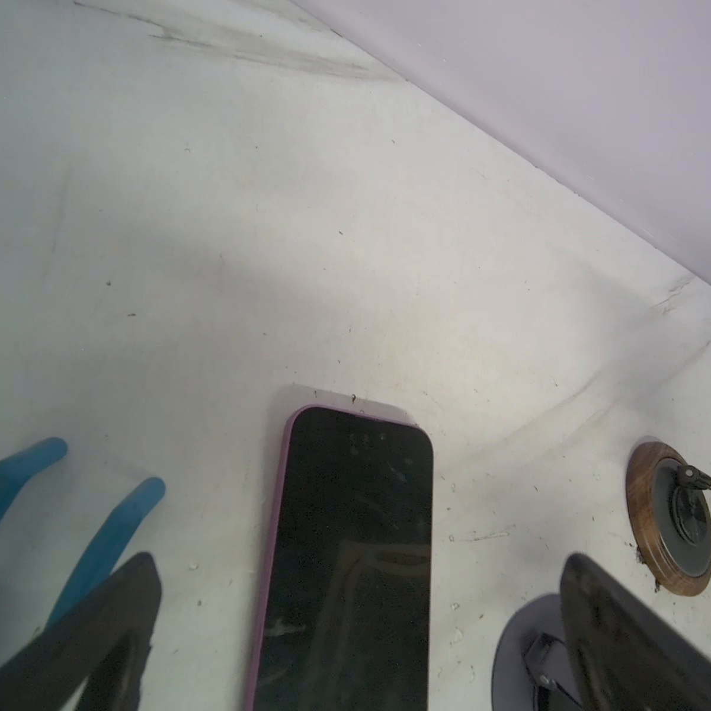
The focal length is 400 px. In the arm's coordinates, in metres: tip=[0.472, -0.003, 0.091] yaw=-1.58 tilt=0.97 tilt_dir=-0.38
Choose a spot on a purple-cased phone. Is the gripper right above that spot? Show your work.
Purple-cased phone: pixel (346, 553)
Where the gripper would land: (285, 561)
Gap right in the image: about 0.025 m
Gap up in the image: about 0.002 m
Image right, in the arm's axes = (cos(yaw), sin(yaw)) = (cos(-1.58), sin(-1.58)) = (-0.009, -1.000)
Image up, in the arm's axes = (-sin(yaw), cos(yaw)) = (1.000, -0.009)
Move = gap right * image right + gap up * image up = 0.025 * (-0.009, -1.000) + 0.002 * (1.000, -0.009) = (0.002, -0.025) m
Target = tip + move = (0.472, -0.003) + (0.002, -0.025) = (0.474, -0.028) m
Distance to move = sqrt(0.002^2 + (-0.025)^2) = 0.025 m
Lined up (within 0.02 m)? 0.025 >= 0.02, so no
